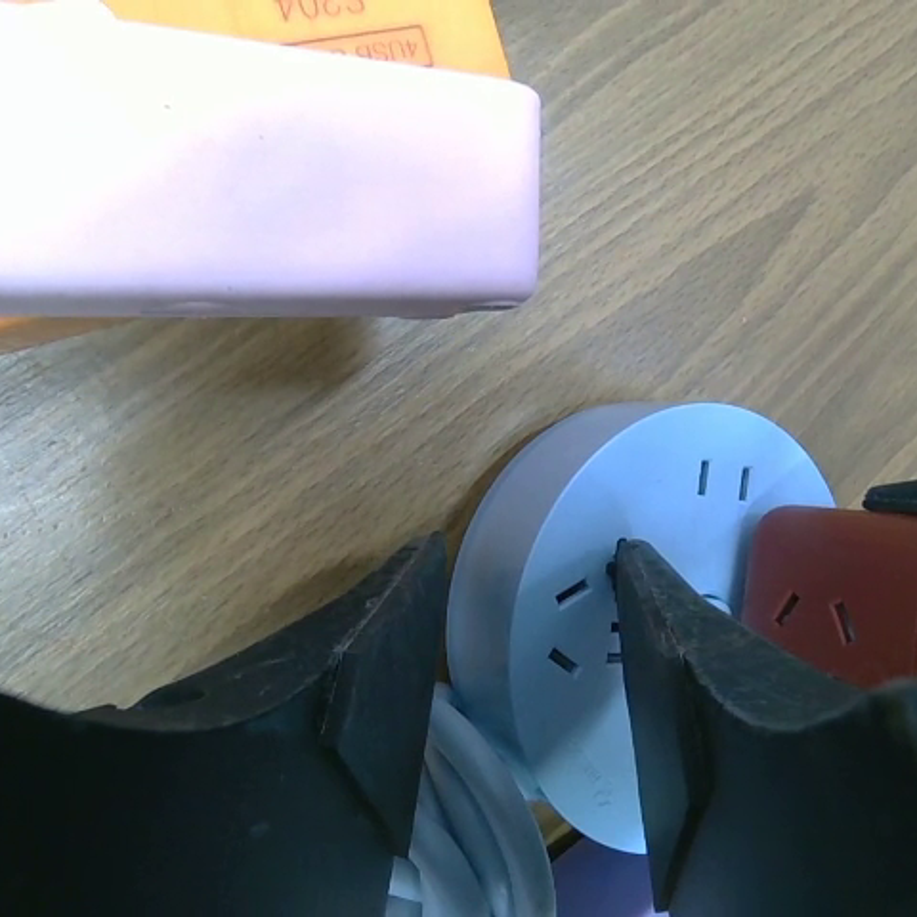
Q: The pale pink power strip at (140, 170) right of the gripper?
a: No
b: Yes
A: a
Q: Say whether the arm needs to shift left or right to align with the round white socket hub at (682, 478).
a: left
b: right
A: b
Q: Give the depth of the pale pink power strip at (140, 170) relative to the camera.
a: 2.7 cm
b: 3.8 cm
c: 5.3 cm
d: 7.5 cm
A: d
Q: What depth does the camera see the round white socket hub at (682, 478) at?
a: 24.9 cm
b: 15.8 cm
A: b
